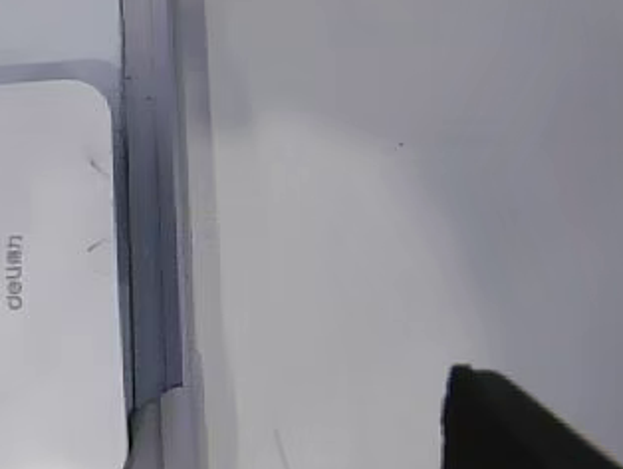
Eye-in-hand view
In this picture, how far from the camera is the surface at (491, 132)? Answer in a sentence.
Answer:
The camera is 35.0cm from the surface at (491, 132).
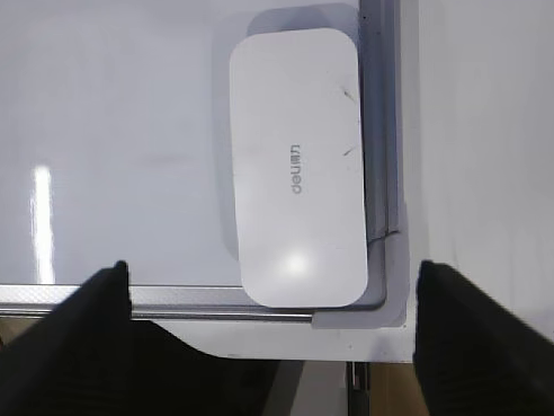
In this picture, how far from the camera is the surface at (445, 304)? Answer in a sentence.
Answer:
The camera is 10.3cm from the surface at (445, 304).
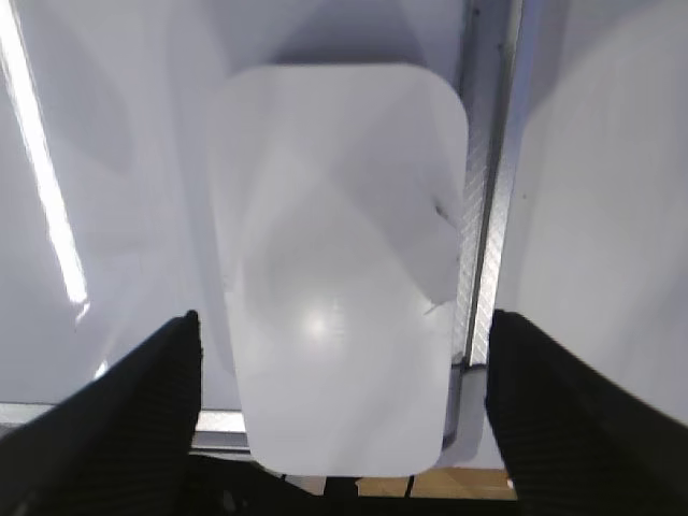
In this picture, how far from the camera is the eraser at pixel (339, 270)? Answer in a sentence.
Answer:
The camera is 13.4cm from the eraser at pixel (339, 270).
